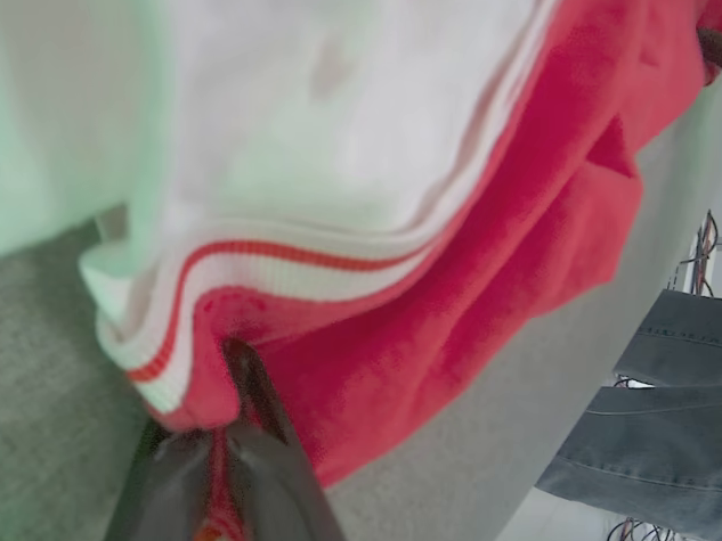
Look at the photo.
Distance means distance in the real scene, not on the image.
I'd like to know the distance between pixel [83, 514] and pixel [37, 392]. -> 2.1 centimeters
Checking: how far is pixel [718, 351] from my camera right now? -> 91.9 centimeters
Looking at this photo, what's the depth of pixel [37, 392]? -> 6.6 centimeters
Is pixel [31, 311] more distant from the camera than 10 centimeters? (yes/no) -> No
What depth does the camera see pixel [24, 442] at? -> 6.6 centimeters
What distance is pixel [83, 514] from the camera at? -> 7.4 centimeters
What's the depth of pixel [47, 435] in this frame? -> 6.8 centimeters
